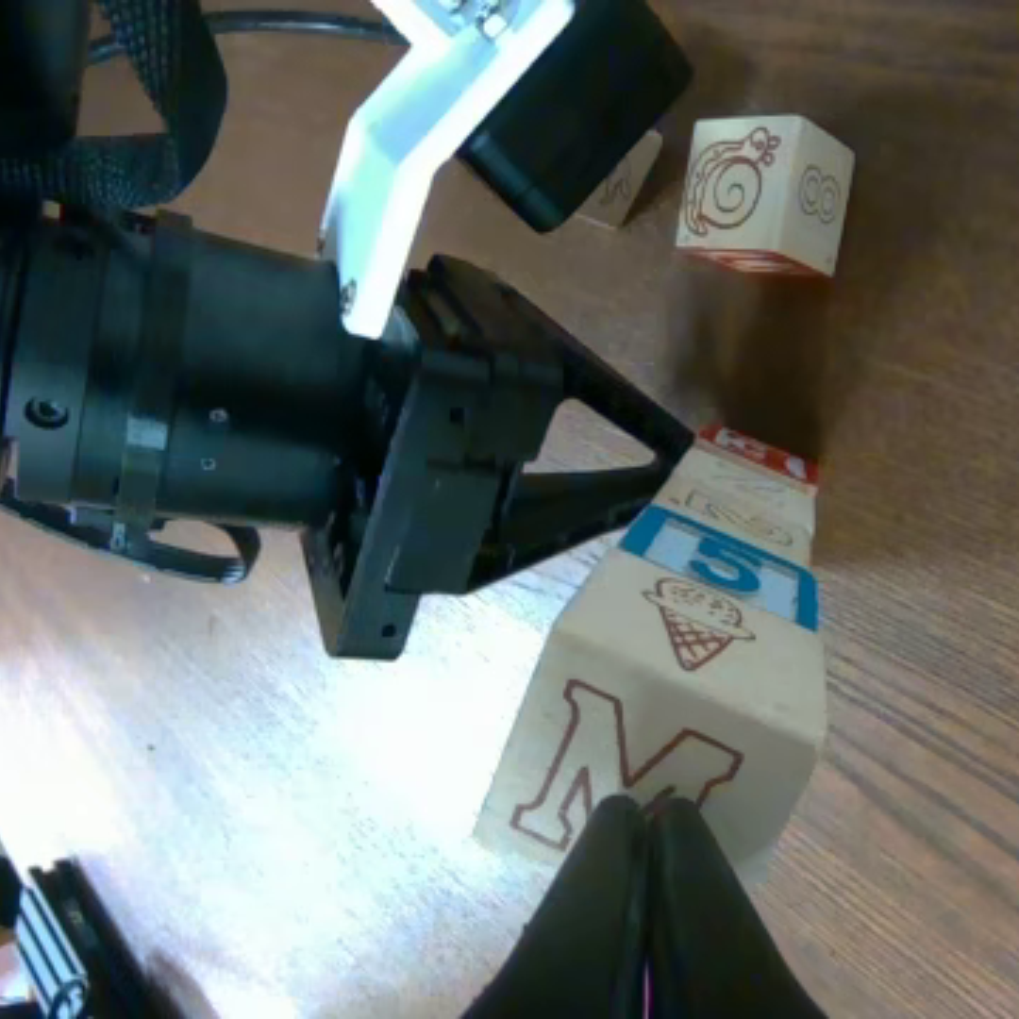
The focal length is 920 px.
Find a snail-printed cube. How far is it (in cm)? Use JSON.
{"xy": [771, 171], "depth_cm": 20.8}
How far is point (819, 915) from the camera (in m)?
0.234
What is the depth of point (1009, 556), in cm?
20.6
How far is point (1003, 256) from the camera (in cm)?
20.6
